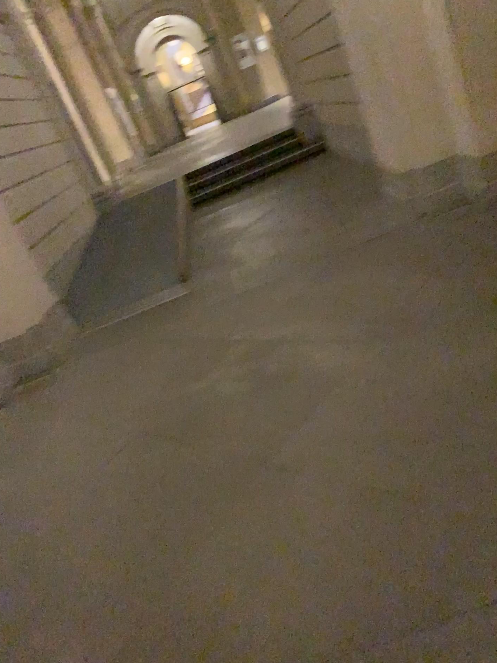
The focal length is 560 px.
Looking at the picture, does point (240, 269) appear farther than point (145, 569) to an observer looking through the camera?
Yes

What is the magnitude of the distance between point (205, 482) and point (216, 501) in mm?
128

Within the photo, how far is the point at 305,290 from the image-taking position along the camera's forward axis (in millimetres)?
3450

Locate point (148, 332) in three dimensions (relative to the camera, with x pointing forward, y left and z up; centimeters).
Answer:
(391, 70, -1)

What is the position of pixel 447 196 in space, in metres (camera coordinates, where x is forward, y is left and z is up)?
(3.64, -1.30, 0.88)

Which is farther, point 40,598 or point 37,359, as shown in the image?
point 37,359

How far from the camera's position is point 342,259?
12.1 ft

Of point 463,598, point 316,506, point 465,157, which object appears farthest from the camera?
point 465,157

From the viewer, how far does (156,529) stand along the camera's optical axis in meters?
1.97

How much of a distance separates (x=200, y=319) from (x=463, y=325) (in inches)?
72.1

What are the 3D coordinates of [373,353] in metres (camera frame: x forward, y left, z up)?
(2.47, -0.56, -0.10)

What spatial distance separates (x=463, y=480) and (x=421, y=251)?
1917 mm

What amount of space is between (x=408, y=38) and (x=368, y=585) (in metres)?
3.06

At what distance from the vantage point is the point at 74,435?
2903mm

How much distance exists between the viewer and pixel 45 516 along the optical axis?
2327 mm

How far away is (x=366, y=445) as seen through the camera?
1.95 metres

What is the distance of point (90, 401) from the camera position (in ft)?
10.5

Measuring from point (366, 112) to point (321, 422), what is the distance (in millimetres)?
2467

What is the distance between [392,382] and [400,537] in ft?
2.55

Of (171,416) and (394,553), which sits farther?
(171,416)

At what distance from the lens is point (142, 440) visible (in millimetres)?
2572

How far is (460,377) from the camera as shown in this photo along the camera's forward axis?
2.08 m

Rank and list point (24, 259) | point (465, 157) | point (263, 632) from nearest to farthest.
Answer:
point (263, 632)
point (465, 157)
point (24, 259)
